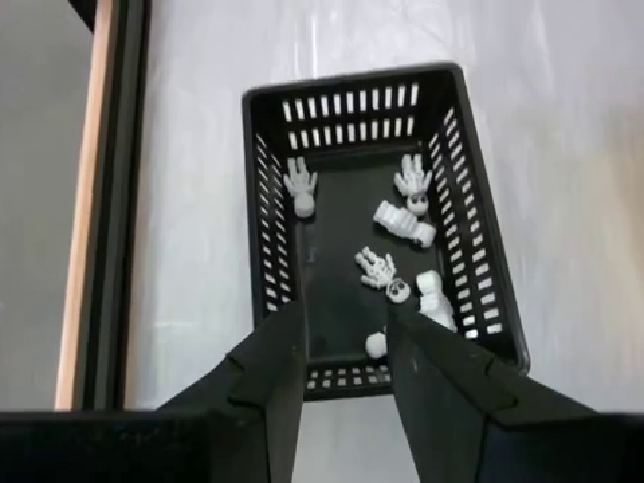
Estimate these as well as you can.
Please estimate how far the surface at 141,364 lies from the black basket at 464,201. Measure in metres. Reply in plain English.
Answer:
The vector from the surface at 141,364 to the black basket at 464,201 has a length of 0.198 metres.
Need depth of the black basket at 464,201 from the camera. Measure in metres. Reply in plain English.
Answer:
Along the camera's viewing axis, the black basket at 464,201 is 0.217 metres out.
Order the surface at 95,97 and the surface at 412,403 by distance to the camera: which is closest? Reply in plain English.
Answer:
Out of the surface at 95,97 and the surface at 412,403, closest to the camera is the surface at 412,403.
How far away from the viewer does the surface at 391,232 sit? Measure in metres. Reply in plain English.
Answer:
The surface at 391,232 appears at a camera distance of 0.250 metres.
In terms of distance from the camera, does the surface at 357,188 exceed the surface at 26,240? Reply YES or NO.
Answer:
NO
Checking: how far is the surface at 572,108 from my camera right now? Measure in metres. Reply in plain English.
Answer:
In this image, the depth of the surface at 572,108 is roughly 0.269 metres.
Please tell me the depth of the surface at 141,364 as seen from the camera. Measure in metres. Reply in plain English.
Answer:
The z-distance from the camera to the surface at 141,364 is 0.244 metres.
